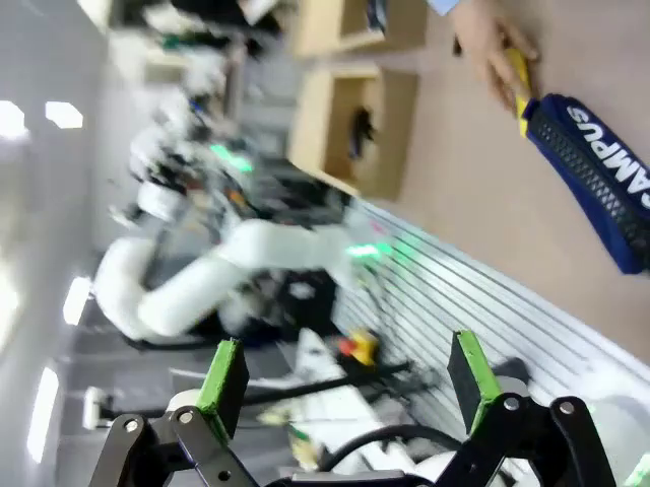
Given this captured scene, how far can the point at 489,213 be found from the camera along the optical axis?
0.49m

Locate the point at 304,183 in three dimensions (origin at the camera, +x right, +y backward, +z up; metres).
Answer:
(-0.156, -2.759, 0.510)

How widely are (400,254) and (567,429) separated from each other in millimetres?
856

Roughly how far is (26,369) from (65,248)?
1.91m

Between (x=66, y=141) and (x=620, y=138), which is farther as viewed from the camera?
(x=66, y=141)

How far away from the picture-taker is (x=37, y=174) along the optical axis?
2.71m

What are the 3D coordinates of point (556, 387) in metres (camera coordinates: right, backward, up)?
(0.388, -0.509, -0.229)

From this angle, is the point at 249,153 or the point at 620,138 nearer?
the point at 620,138

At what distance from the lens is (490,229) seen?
490 millimetres

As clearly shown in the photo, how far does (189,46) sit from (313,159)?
163.32 inches

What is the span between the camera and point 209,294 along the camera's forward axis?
83.6cm

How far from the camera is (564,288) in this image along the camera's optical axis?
382mm

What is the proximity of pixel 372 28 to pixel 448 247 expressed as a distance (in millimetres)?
463

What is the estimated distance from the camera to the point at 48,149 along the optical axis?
296.7 cm

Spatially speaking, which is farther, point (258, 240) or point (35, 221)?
point (35, 221)

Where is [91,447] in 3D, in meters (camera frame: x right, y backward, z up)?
(-1.986, -2.396, -1.681)

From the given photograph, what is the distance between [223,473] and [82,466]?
11.011ft

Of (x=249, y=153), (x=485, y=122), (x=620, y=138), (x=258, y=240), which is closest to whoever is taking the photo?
(x=620, y=138)

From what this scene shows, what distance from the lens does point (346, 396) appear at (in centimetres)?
98.1

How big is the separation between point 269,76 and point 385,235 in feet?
12.16

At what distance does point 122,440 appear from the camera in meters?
0.08

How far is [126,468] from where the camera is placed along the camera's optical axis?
0.08 meters

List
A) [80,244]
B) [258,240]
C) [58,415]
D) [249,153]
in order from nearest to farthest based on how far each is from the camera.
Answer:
[258,240] → [249,153] → [58,415] → [80,244]
